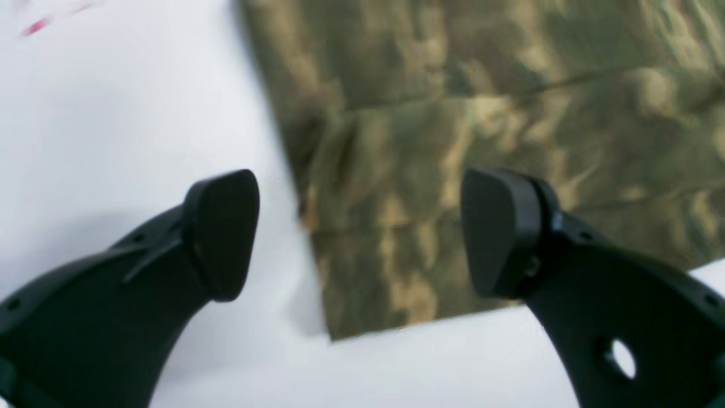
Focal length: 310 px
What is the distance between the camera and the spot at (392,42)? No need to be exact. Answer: Roughly 0.20 m.
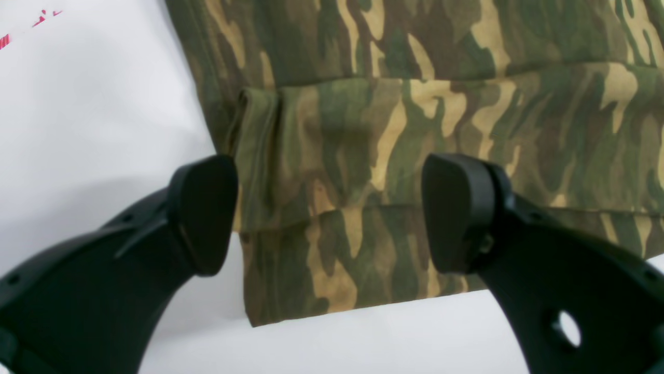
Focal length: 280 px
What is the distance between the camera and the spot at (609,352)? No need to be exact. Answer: Roughly 0.05 m.
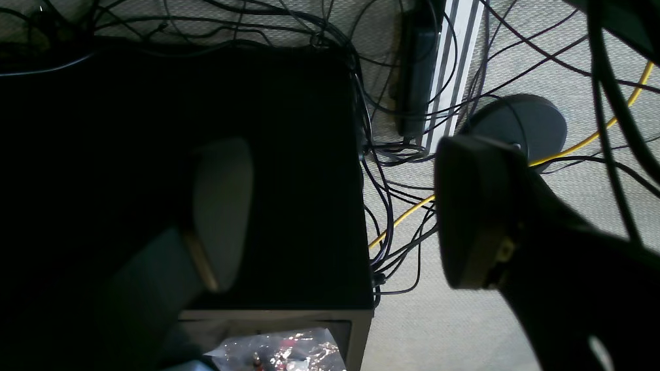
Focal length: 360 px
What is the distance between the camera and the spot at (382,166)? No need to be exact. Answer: Roughly 0.75 m.
